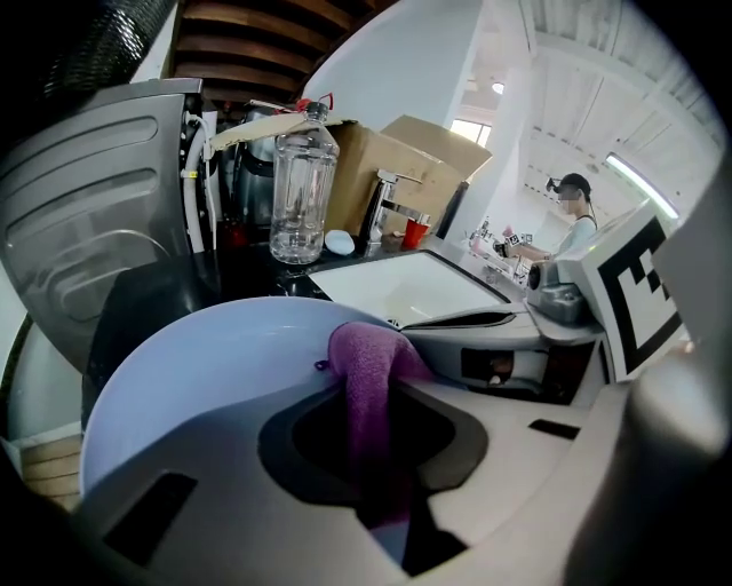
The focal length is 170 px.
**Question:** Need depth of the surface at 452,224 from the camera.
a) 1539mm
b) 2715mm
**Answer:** a

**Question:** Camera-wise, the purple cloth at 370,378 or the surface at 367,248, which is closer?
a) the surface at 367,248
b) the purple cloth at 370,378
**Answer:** b

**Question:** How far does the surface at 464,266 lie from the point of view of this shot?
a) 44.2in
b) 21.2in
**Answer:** b

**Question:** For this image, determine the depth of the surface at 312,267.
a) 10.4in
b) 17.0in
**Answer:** a

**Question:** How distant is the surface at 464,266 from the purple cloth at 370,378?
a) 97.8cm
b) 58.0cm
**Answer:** b

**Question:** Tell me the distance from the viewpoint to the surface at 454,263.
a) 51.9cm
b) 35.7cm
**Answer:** a

